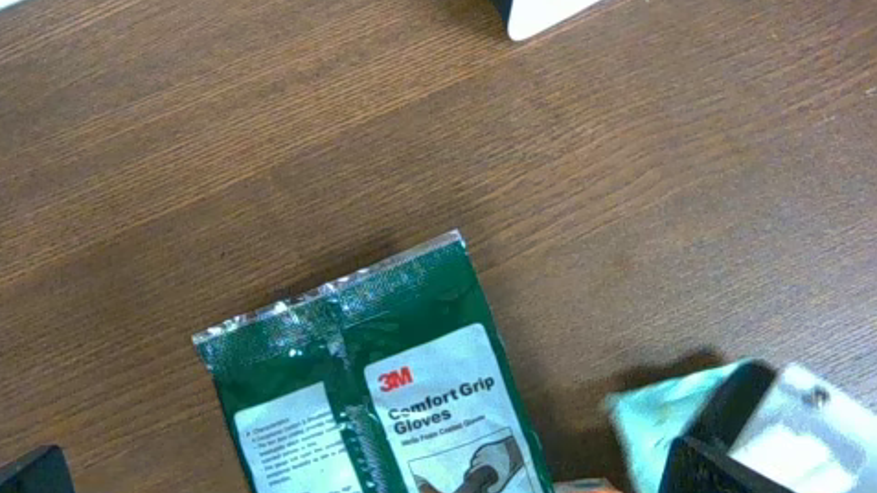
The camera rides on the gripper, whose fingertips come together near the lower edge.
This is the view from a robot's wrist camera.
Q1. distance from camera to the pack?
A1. 27.5 cm.

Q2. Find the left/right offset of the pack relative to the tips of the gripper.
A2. 0.4 cm right.

